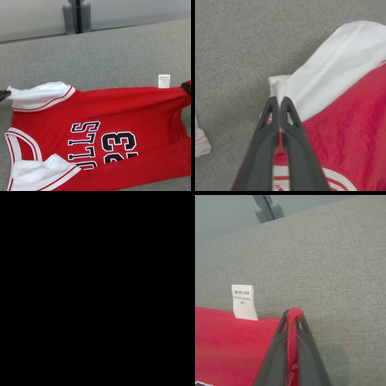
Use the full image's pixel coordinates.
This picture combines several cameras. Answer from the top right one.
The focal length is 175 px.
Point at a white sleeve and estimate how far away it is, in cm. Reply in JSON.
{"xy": [340, 60], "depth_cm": 14.4}
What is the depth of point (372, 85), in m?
0.199
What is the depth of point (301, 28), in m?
0.199
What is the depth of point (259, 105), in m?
0.181
